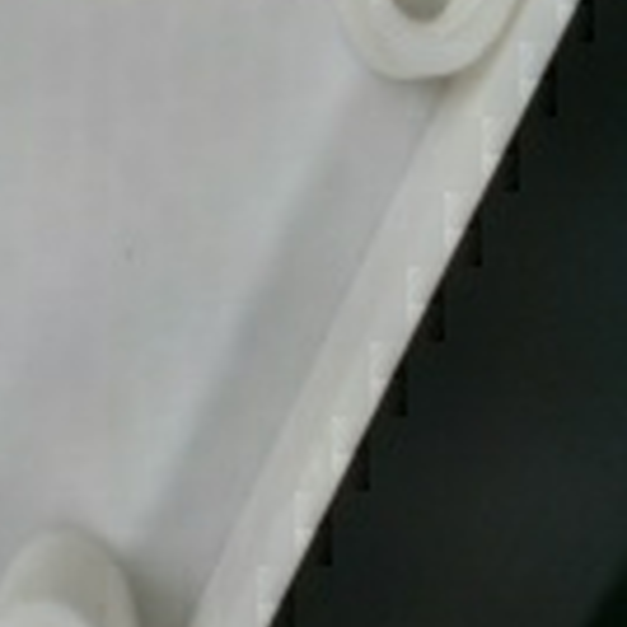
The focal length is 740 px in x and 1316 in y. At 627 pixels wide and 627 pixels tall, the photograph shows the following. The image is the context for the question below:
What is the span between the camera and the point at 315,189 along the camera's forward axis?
0.160 meters

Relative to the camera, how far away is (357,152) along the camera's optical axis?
0.160m

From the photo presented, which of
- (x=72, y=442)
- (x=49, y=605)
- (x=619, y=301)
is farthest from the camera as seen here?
(x=619, y=301)

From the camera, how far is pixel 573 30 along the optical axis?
17.0cm

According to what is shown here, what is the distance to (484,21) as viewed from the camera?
0.442ft

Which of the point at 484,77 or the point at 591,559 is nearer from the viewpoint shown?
the point at 484,77

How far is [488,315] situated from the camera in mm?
172

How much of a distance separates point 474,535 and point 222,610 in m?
0.063

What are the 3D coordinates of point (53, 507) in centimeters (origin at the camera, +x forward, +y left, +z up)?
(15.8, 5.7, -2.4)

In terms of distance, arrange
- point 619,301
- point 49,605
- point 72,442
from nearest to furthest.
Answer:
point 49,605 → point 72,442 → point 619,301

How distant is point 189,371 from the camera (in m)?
0.160

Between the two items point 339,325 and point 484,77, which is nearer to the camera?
point 484,77

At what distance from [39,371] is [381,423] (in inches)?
2.98

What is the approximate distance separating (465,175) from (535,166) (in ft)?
0.139

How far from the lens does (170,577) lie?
0.164 m

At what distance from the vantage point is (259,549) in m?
0.143

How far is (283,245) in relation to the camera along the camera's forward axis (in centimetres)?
16.0

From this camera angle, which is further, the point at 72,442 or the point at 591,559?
the point at 591,559

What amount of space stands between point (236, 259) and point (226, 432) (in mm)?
22

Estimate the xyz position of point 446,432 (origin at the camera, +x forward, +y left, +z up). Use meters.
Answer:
(0.173, -0.031, -0.016)

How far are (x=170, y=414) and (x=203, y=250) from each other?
0.071ft

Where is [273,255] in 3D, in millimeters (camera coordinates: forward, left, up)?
(160, 9, 7)

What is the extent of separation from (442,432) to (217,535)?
5.4 centimetres
